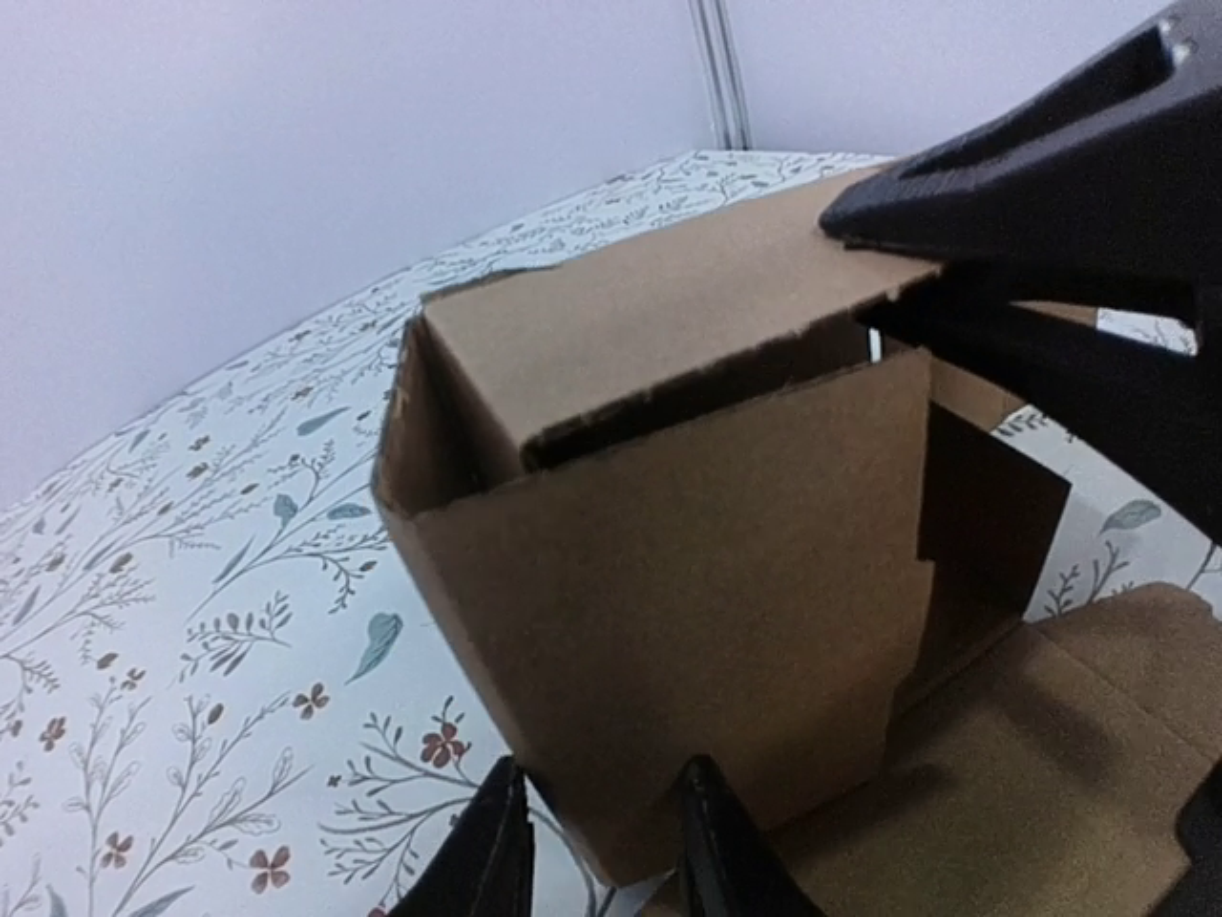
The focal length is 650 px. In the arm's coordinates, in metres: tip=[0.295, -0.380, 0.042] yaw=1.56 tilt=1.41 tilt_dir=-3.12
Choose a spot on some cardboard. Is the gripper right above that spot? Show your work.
Cardboard: at (1033, 788)
Going straight down, the gripper lands at: (607, 785)
Offset right in the picture ≈ 0.082 m
Offset up in the picture ≈ -0.001 m
Picture right, in the arm's axes = (cos(yaw), sin(yaw)) = (cos(1.56), sin(1.56)) = (0.011, 1.000)
Picture up, in the arm's axes = (-sin(yaw), cos(yaw)) = (-1.000, 0.011)
Move = offset right × picture right + offset up × picture up = 0.082 × (0.011, 1.000) + (-0.001) × (-1.000, 0.011) = (0.002, 0.082) m
Goal = tip + move = (0.295, -0.380) + (0.002, 0.082) = (0.297, -0.298) m
Length of the move = √(0.002² + 0.082²) = 0.082 m
Lined up (within 0.02 m)? 0.082 ≥ 0.02, so no
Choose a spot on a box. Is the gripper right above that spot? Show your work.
Box: at (690, 530)
Going straight down, the gripper lands at: (607, 785)
Offset right in the picture ≈ 0.019 m
Offset up in the picture ≈ 0.005 m
Picture right, in the arm's axes = (cos(yaw), sin(yaw)) = (cos(1.56), sin(1.56)) = (0.011, 1.000)
Picture up, in the arm's axes = (-sin(yaw), cos(yaw)) = (-1.000, 0.011)
Move = offset right × picture right + offset up × picture up = 0.019 × (0.011, 1.000) + 0.005 × (-1.000, 0.011) = (-0.005, 0.019) m
Goal = tip + move = (0.295, -0.380) + (-0.005, 0.019) = (0.290, -0.361) m
Length of the move = √((-0.005)² + 0.019²) = 0.01965 m
Lined up (within 0.02 m)? 0.01965 < 0.02, so yes
